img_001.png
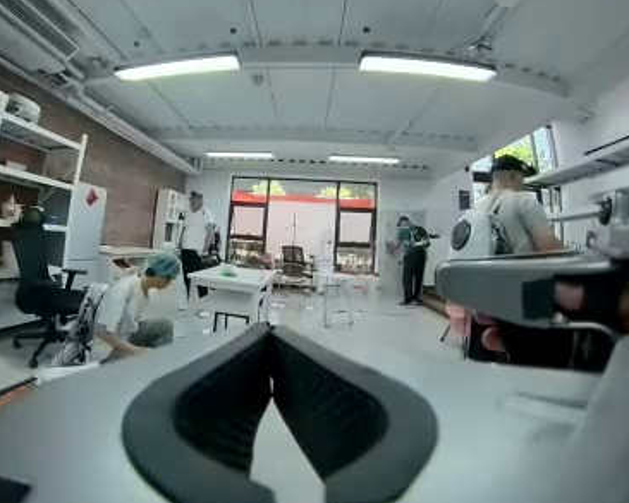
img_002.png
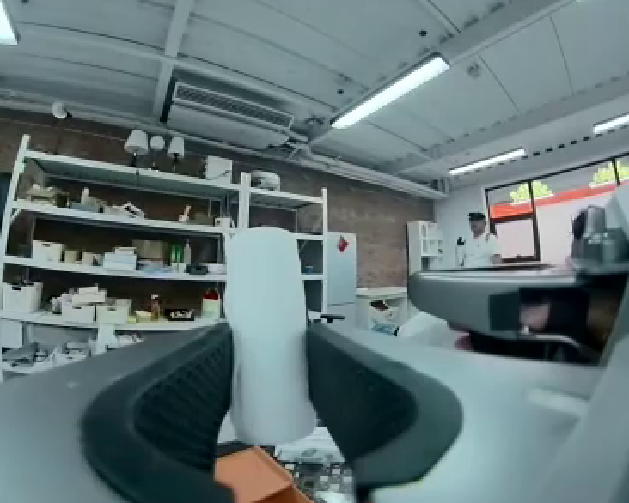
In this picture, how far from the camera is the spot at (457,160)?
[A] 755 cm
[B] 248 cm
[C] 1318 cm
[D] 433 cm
D
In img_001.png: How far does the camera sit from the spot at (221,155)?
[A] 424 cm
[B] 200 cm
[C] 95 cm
A
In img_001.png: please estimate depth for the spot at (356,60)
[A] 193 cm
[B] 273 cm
A
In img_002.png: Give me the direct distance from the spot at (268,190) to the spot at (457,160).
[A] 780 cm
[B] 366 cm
B
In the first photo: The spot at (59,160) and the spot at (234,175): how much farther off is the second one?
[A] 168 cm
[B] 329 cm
B
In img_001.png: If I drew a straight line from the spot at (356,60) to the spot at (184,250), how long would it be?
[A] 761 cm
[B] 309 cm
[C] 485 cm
B
